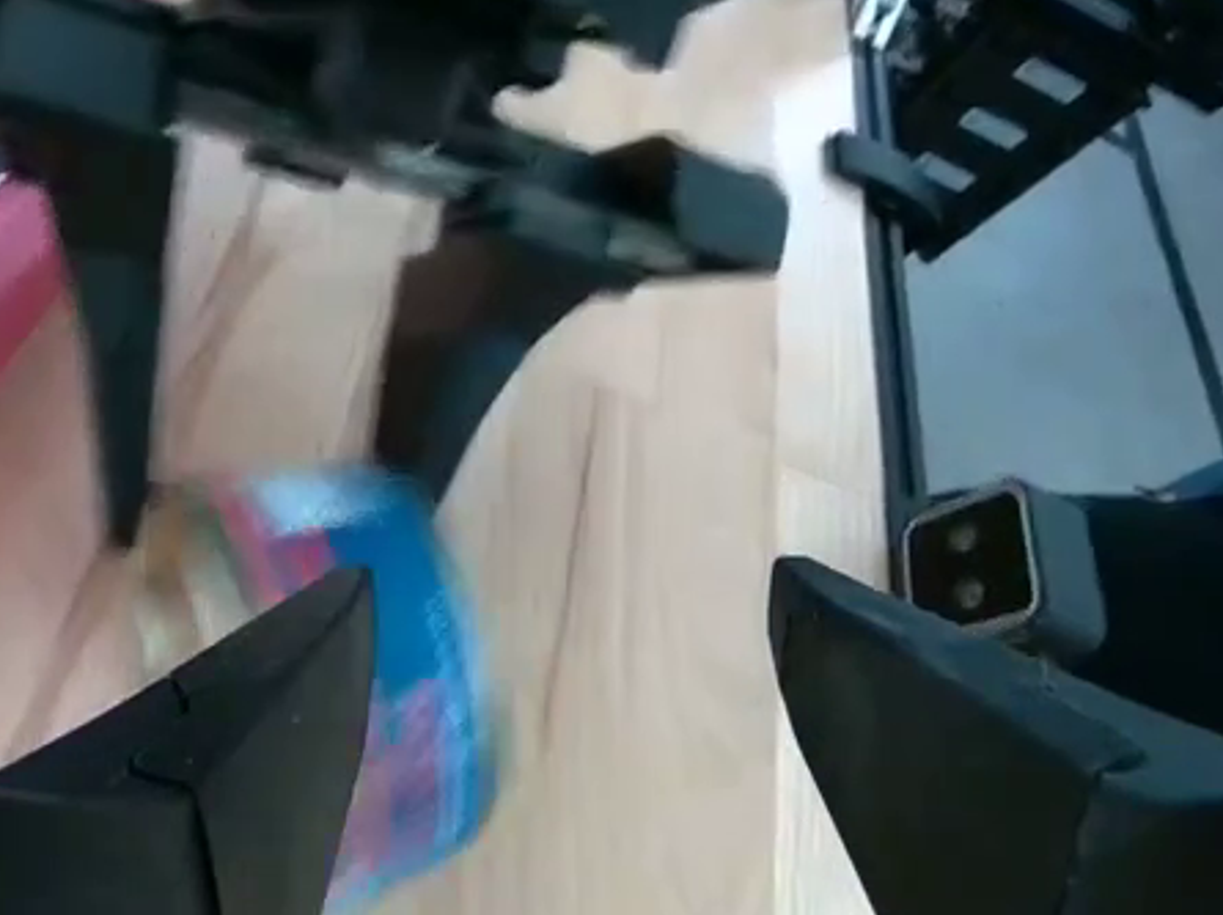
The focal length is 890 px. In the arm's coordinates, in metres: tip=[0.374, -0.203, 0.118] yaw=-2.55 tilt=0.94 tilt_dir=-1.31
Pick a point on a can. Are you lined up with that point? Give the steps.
Can: pixel (397, 660)
Going straight down, the gripper lands at: (438, 678)
Error right in the picture ≈ -0.007 m
Error up in the picture ≈ 0.001 m
Picture right, in the arm's axes = (cos(yaw), sin(yaw)) = (cos(-2.55), sin(-2.55)) = (-0.830, -0.558)
Picture up, in the arm's axes = (-sin(yaw), cos(yaw)) = (0.558, -0.830)
Move = error right * picture right + error up * picture up = -0.007 * (-0.830, -0.558) + 0.001 * (0.558, -0.830) = (0.006, 0.003) m
Target = tip + move = (0.374, -0.203) + (0.006, 0.003) = (0.380, -0.200) m
Length of the move = sqrt(0.006^2 + 0.003^2) = 0.007 m
Lined up (within 0.02 m)? 0.007 < 0.02, so yes
